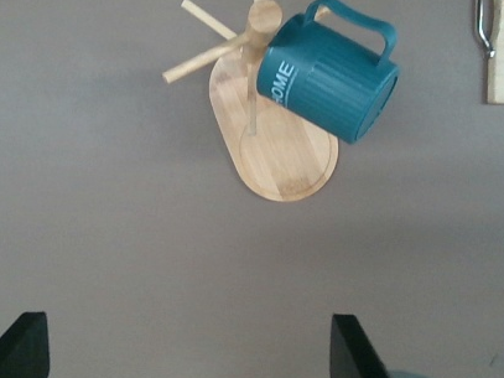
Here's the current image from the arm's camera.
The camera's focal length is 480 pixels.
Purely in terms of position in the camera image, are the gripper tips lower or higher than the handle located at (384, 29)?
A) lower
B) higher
A
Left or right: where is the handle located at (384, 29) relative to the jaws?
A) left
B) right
B
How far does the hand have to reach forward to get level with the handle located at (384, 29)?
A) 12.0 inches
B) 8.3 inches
B
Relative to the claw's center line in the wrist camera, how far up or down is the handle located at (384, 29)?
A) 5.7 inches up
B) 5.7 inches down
A
